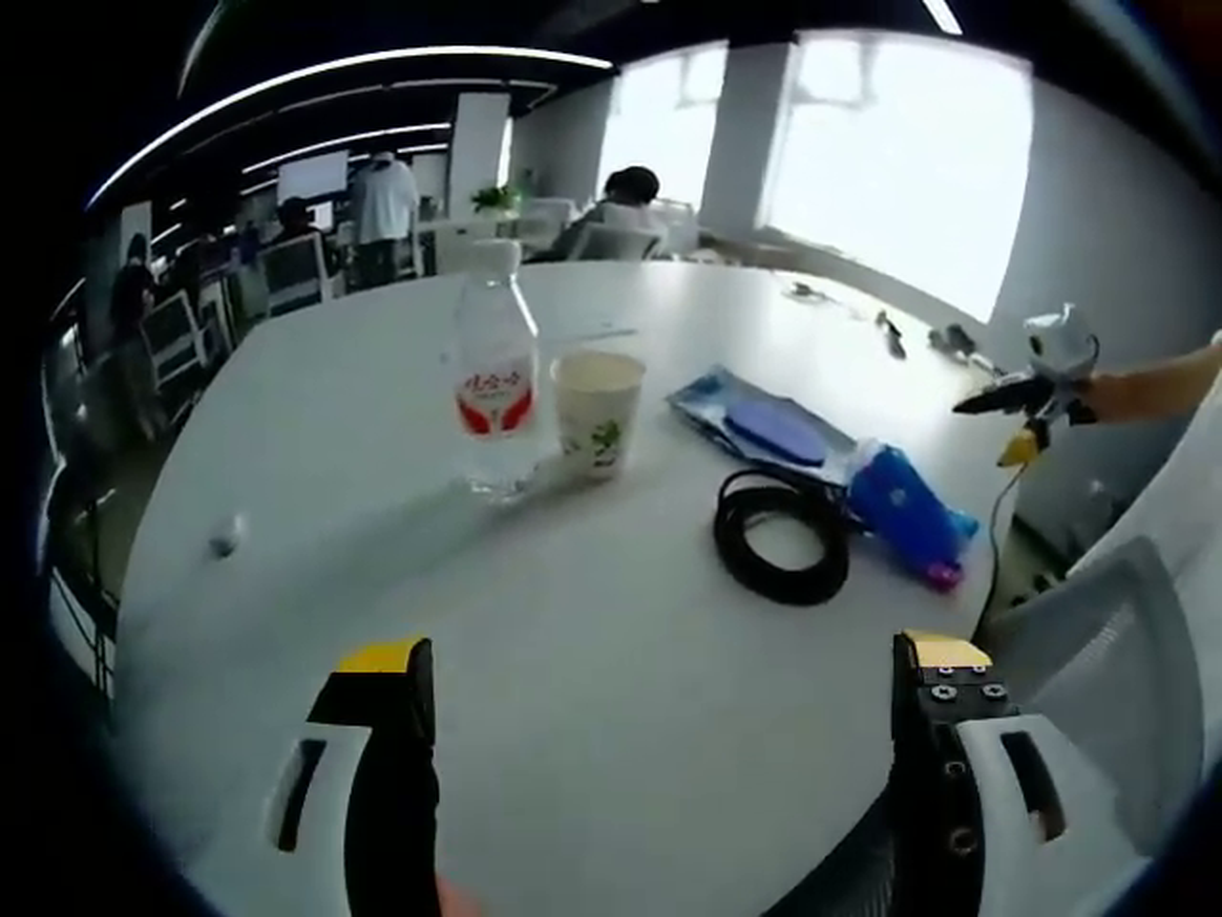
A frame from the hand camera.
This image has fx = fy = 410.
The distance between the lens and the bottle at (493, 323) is 20 centimetres.
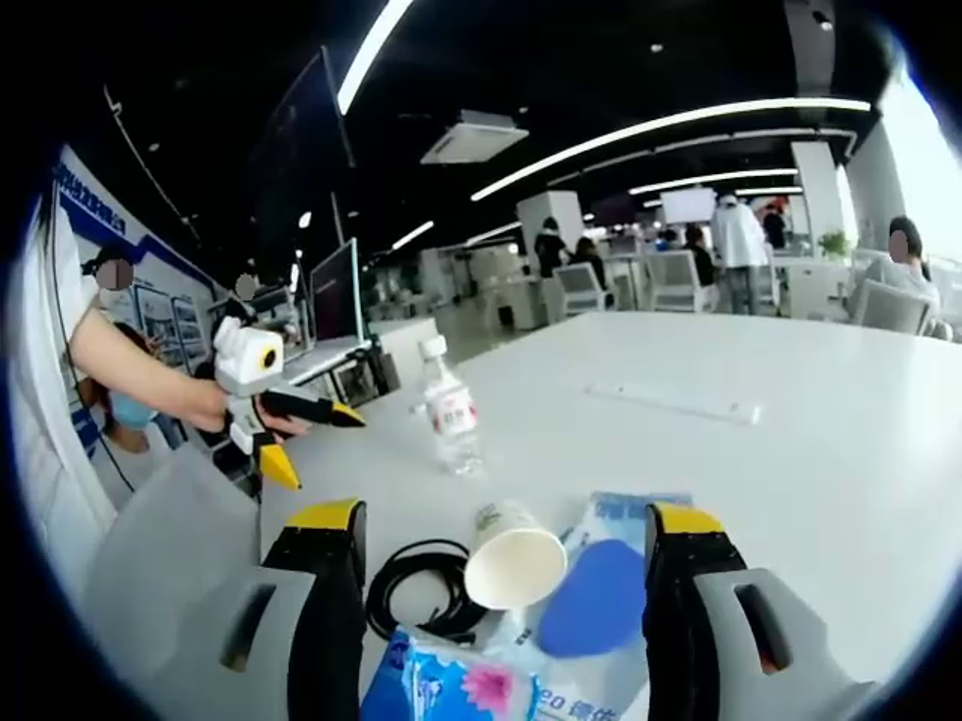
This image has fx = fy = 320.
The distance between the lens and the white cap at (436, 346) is 36 centimetres.
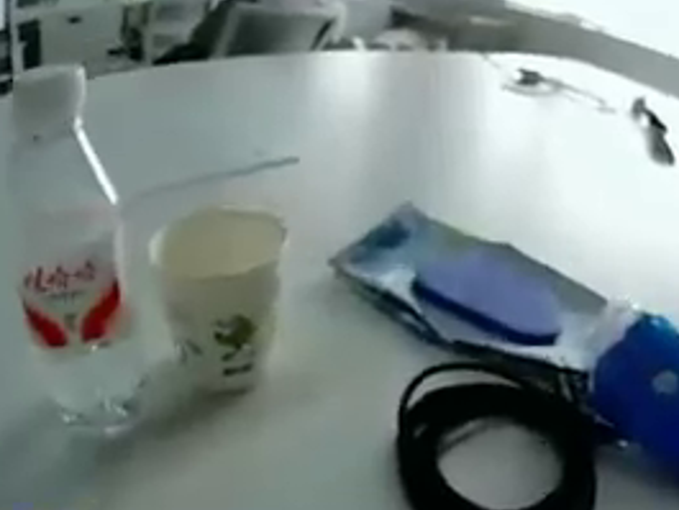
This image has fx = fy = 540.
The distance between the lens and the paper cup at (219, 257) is 29 centimetres.
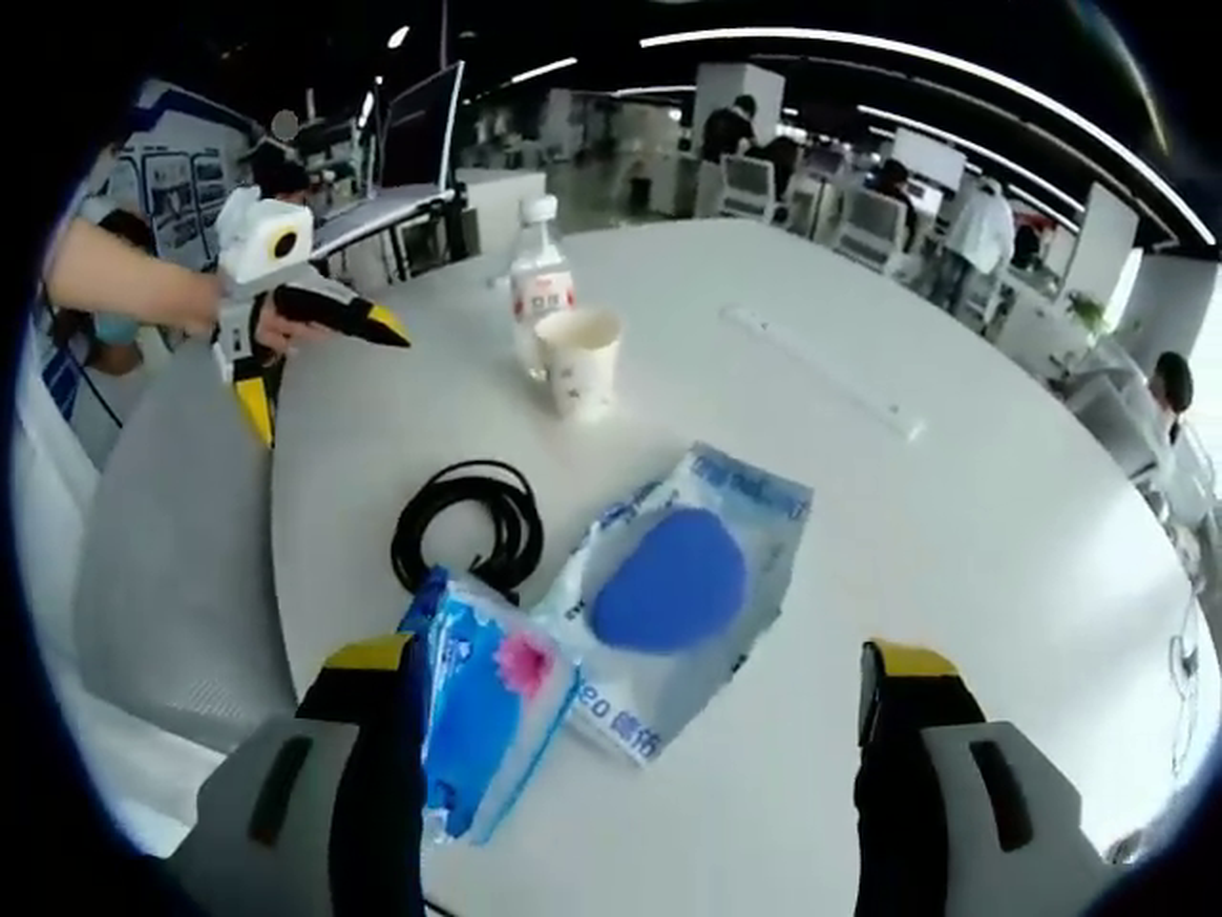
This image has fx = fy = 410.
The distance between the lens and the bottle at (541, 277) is 31 centimetres.
